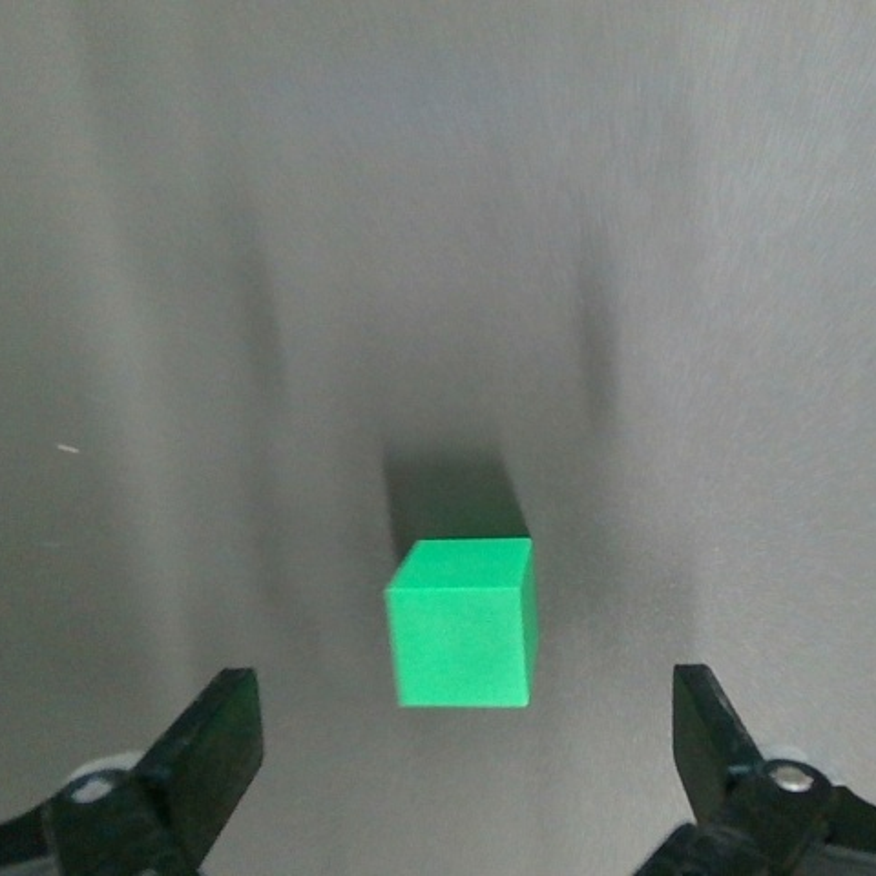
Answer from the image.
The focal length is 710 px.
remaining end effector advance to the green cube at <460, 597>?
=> 14 millimetres
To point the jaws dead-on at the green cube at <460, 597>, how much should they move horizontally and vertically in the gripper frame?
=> left: 3 millimetres, up: 23 millimetres
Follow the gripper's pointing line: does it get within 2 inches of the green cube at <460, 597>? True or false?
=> true
